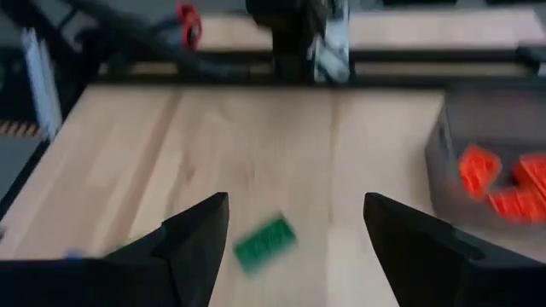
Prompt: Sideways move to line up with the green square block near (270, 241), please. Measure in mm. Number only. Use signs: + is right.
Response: -15

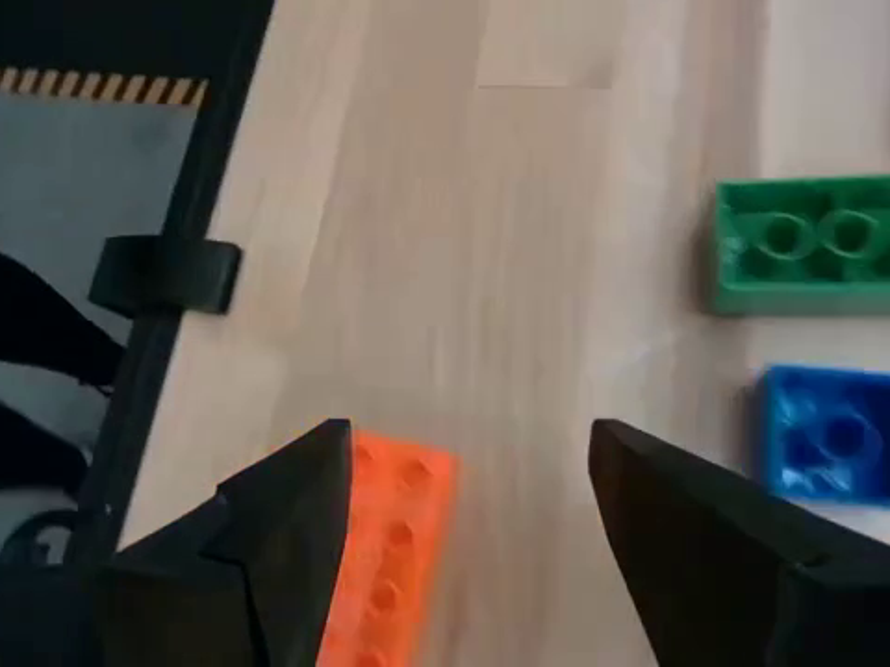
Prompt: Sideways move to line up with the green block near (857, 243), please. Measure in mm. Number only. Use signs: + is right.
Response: 105

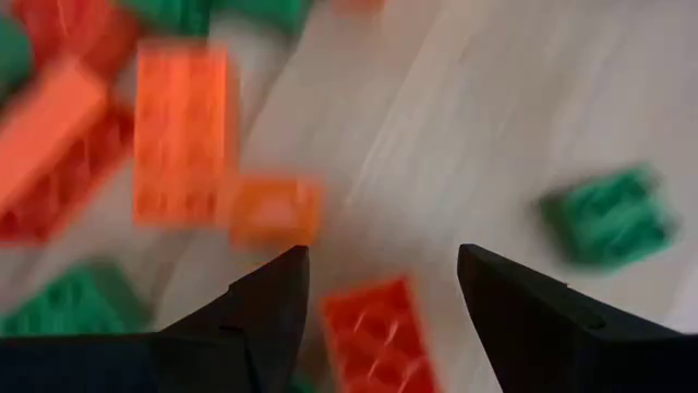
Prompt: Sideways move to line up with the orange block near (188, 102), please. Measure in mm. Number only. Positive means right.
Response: -67

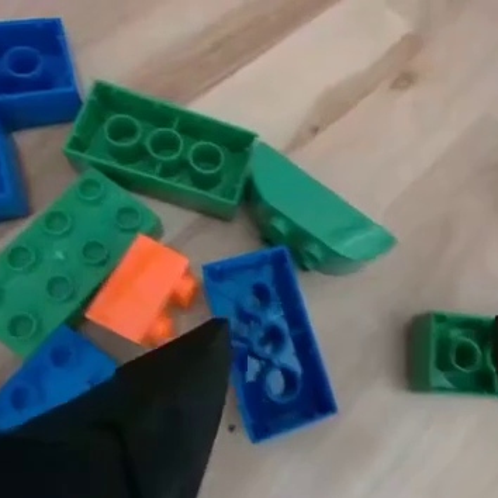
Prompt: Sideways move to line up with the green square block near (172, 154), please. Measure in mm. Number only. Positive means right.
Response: -66

